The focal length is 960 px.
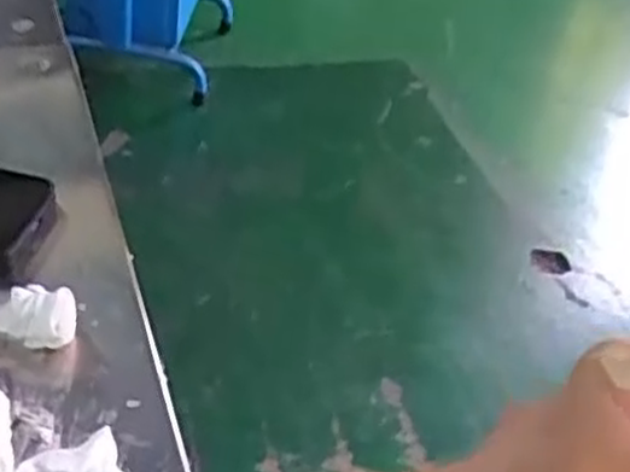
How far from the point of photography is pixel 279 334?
1.498m

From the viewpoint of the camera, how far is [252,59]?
263.6cm

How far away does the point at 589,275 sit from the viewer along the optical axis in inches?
70.09

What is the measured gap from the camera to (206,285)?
1462 mm

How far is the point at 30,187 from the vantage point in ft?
1.646

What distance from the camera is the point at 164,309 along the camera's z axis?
1464 mm

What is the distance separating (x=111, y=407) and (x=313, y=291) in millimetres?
1106

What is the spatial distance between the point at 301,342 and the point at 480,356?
1.029ft

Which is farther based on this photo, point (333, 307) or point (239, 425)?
point (333, 307)

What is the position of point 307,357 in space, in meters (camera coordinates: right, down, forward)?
(-0.012, 0.191, 1.504)

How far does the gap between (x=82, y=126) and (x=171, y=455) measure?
0.257 meters

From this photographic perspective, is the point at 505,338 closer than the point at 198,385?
No

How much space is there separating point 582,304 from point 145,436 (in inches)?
56.70

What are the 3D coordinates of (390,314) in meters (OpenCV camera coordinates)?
(0.123, 0.129, 1.592)

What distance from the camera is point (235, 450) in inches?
50.53

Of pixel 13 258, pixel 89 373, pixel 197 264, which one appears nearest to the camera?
pixel 89 373

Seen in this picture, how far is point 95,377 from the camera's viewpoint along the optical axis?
0.415m

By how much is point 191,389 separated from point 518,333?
0.644 meters

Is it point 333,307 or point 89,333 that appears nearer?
point 89,333

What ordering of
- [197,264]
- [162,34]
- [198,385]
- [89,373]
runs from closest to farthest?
[89,373] < [198,385] < [197,264] < [162,34]

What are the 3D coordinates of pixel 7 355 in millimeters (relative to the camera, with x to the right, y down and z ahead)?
(-141, 55, 431)

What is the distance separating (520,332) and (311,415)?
0.468 metres

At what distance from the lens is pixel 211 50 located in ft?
7.756
